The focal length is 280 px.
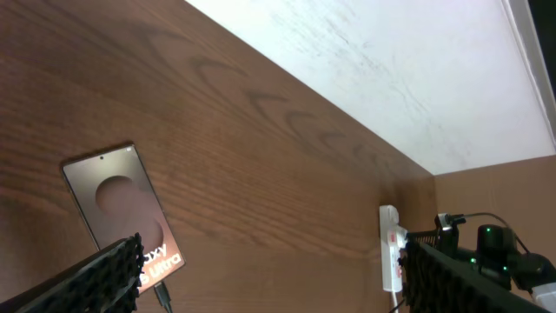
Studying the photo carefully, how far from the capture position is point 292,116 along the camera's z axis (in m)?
0.579

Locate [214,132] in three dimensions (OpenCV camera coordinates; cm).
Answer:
(-10.2, -3.8, 43.8)

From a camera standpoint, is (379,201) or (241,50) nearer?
(241,50)

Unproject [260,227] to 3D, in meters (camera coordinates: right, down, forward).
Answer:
(-0.033, 0.114, 0.461)

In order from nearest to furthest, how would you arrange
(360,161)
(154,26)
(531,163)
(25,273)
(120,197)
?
(25,273) → (120,197) → (154,26) → (360,161) → (531,163)

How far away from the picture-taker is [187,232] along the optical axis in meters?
0.374

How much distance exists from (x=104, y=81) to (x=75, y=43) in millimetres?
51

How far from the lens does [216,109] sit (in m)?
0.451

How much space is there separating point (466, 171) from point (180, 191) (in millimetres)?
1041

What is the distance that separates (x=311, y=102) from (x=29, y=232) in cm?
52.2

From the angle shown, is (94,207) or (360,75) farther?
(360,75)

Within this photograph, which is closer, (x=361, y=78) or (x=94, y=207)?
(x=94, y=207)

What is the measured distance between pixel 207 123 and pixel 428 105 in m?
0.534

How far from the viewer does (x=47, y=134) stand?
11.51 inches

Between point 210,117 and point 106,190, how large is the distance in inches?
7.20

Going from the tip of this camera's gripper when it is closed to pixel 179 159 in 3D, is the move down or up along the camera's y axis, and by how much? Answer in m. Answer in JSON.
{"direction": "up", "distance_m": 0.030}

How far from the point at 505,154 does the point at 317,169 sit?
703mm

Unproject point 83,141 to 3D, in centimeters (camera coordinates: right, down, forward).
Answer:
(-22.0, -1.8, 31.4)

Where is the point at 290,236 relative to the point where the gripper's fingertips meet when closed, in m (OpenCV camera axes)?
(0.020, 0.108, 0.408)

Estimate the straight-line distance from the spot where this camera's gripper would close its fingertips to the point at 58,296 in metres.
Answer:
0.059

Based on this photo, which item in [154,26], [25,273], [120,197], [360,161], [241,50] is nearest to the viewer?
[25,273]

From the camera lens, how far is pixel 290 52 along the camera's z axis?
1.808 ft

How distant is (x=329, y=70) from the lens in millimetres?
590

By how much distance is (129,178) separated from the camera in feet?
1.083

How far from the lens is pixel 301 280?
49.9cm

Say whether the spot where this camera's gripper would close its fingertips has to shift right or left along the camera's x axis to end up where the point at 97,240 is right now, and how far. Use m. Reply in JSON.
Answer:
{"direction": "left", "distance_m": 0.193}

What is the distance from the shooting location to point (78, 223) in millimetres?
294
